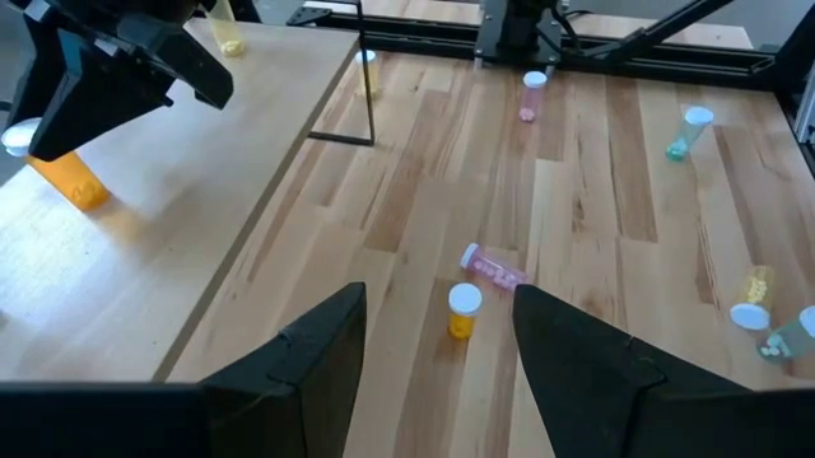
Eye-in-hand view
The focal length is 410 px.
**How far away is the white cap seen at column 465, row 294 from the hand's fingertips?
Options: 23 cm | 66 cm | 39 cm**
23 cm

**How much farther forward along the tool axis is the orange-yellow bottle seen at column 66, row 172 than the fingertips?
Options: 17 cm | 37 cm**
17 cm

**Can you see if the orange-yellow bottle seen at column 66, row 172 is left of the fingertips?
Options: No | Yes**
Yes

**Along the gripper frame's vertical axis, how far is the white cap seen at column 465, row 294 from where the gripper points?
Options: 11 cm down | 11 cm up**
11 cm down

